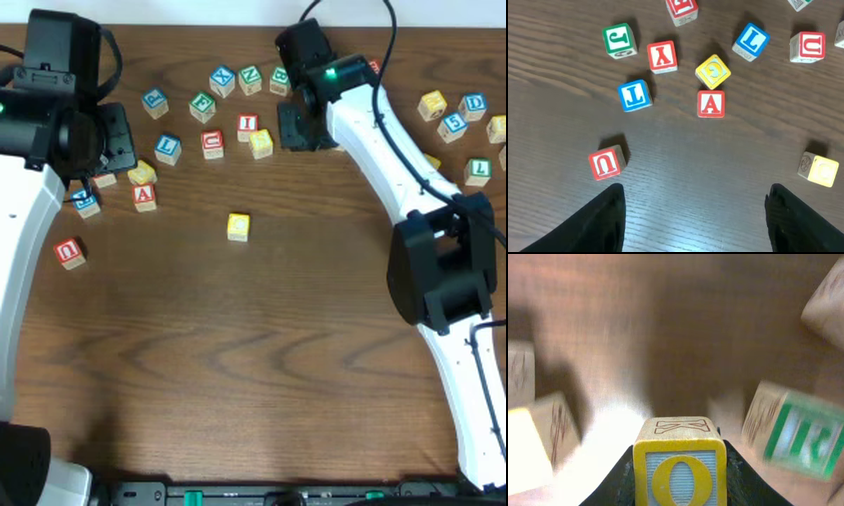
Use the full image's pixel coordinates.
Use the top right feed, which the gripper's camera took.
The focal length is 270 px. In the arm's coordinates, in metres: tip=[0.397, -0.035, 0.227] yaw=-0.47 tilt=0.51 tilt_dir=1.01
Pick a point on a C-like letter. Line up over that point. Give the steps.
C-like letter: pixel (806, 46)
Spot straight below the gripper: (683, 141)
Offset right in the image ≈ 0.140 m
Offset up in the image ≈ 0.113 m
Image right, in the arm's axes = (cos(yaw), sin(yaw)) = (cos(-0.47), sin(-0.47)) = (0.892, -0.453)
Image up, in the arm's axes = (-sin(yaw), cos(yaw)) = (0.453, 0.892)
Move = offset right · image right + offset up · image up = 0.140 · (0.892, -0.453) + 0.113 · (0.453, 0.892) = (0.176, 0.037) m
Target = tip + move = (0.397, -0.035) + (0.176, 0.037) = (0.573, 0.002) m
Distance to move = √(0.176² + 0.037²) = 0.180 m
Lined up before the move (within 0.02 m)? 0.180 ≥ 0.02, so no
